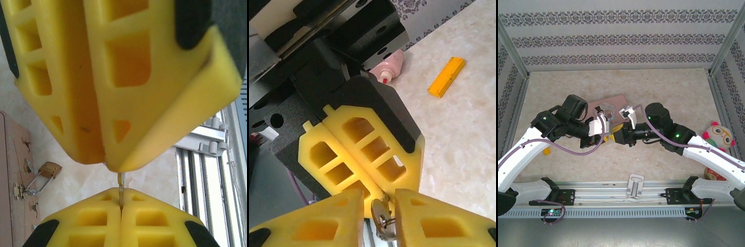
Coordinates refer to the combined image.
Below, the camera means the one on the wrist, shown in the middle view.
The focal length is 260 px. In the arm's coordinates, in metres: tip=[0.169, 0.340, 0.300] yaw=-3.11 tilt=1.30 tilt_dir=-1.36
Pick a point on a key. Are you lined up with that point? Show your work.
Key: pixel (382, 219)
Where the gripper would land if lowered vertically: (379, 201)
Offset right in the image ~ -0.008 m
Offset up in the image ~ 0.000 m
Image right, in the arm's axes = (cos(yaw), sin(yaw)) = (cos(-3.11), sin(-3.11)) = (-1.000, -0.032)
Image up, in the arm's axes = (-sin(yaw), cos(yaw)) = (0.032, -1.000)
Move = offset right * image right + offset up * image up = -0.008 * (-1.000, -0.032) + 0.000 * (0.032, -1.000) = (0.008, 0.000) m
New position = tip + move = (0.169, 0.340) + (0.008, 0.000) = (0.177, 0.340) m
Distance to move = sqrt(0.008**2 + 0.000**2) = 0.008 m
Lined up (within 0.02 m)? 0.008 < 0.02, so yes
